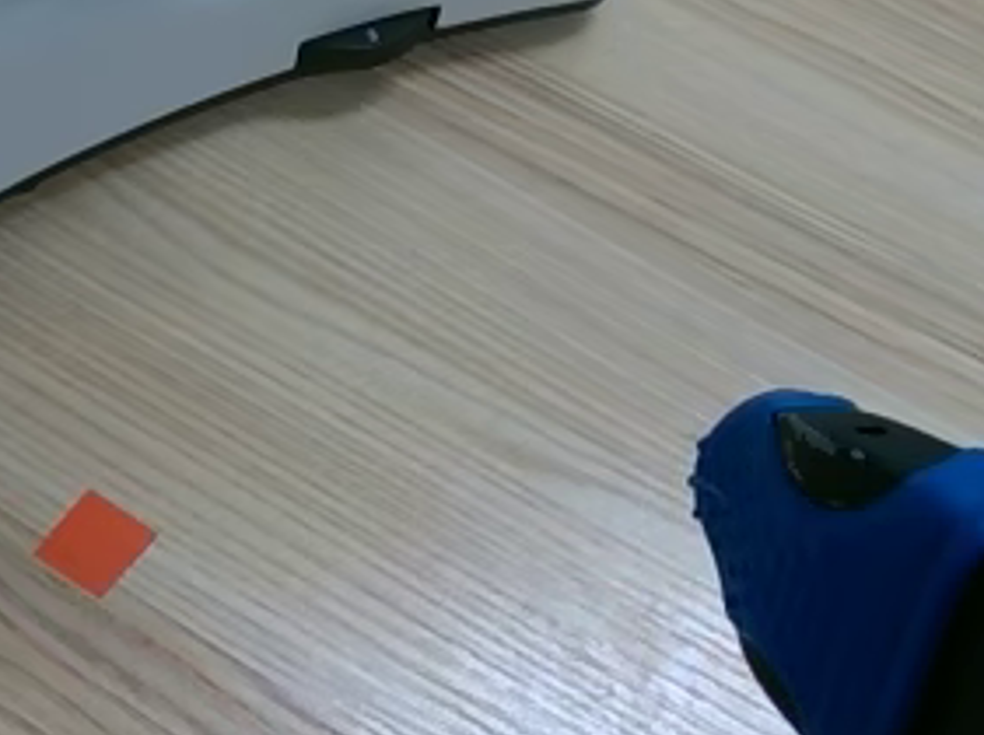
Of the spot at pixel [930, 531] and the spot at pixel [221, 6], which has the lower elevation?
The spot at pixel [221, 6].

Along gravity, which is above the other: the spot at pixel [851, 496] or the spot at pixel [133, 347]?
The spot at pixel [851, 496].

